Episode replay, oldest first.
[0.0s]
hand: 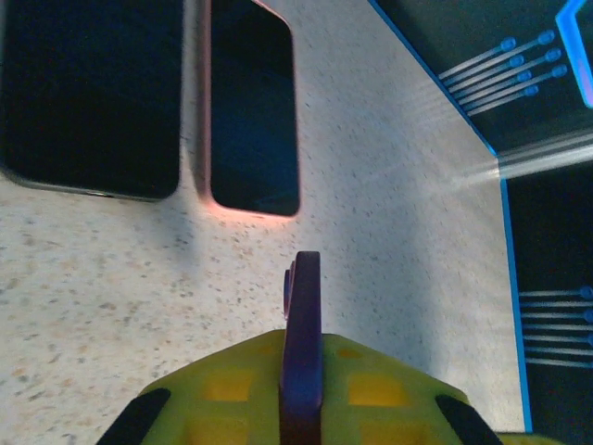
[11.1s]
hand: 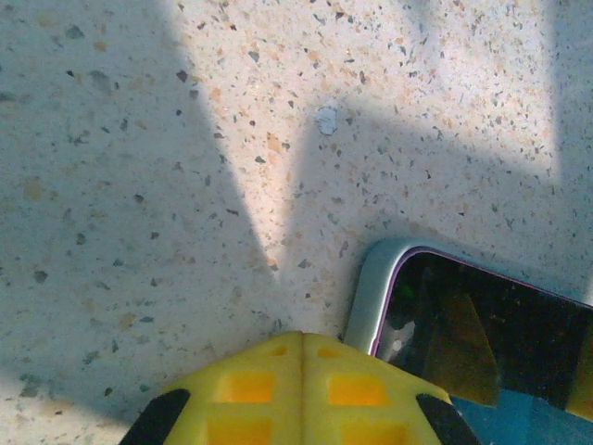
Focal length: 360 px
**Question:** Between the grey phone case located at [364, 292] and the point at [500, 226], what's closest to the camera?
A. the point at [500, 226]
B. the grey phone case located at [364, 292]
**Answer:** B.

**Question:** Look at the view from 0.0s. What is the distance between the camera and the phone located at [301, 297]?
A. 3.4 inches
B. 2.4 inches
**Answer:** A.

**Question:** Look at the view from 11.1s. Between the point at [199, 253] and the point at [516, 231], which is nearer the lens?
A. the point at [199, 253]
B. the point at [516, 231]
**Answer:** A.

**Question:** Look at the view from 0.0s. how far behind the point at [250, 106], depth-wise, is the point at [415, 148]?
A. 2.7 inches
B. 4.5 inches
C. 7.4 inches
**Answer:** C.

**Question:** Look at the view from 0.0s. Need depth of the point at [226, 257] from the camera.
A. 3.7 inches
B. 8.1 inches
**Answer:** B.

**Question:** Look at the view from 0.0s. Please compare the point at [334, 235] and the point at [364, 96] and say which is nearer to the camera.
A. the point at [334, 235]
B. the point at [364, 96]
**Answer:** A.

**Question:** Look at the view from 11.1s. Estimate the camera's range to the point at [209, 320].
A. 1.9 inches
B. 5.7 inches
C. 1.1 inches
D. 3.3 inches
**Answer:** D.

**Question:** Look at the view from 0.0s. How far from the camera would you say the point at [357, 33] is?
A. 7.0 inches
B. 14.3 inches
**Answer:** B.

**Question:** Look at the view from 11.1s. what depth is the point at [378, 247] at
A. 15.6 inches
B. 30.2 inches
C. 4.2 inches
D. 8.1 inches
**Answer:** C.

